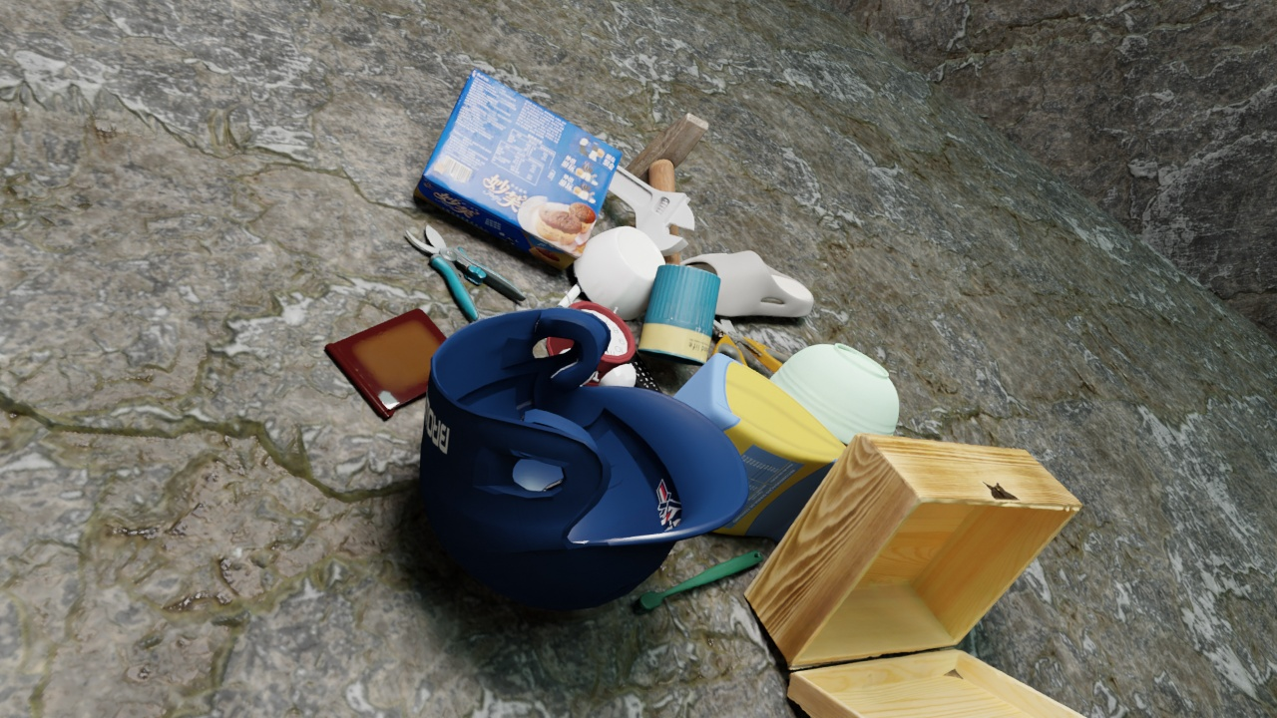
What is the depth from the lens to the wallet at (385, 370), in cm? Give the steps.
Opposite edges: (354, 388), (434, 323)
True span parallel to the image plane ≈ 10.0 cm
Span in pixels = √((434 − 354)² + (388 − 323)²) = 103 px
Focal length ≈ 920 px
Distance from the camera = focal length × true span / span in pixels = 920 × 10.0 / 103 = 89.3 cm
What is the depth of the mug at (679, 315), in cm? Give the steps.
Opposite edges: (693, 266), (672, 360)
True span parallel to the image plane ≈ 11.5 cm
Span in pixels = √((693 − 672)² + (360 − 266)²) = 96 px
Distance from the camera = focal length × true span / span in pixels = 920 × 11.5 / 96 = 110.2 cm
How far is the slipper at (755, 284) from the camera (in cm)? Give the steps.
Opposite edges: (682, 262), (811, 309)
True span parallel to the image plane ≈ 19.4 cm
Span in pixels = √((811 − 682)² + (309 − 262)²) = 137 px
Distance from the camera = focal length × true span / span in pixels = 920 × 19.4 / 137 = 130.3 cm
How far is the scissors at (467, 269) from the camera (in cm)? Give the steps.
Opposite edges: (423, 231), (523, 301)
True span parallel to the image plane ≈ 13.5 cm
Span in pixels = √((523 − 423)² + (301 − 231)²) = 122 px
Distance from the camera = focal length × true span / span in pixels = 920 × 13.5 / 122 = 101.8 cm
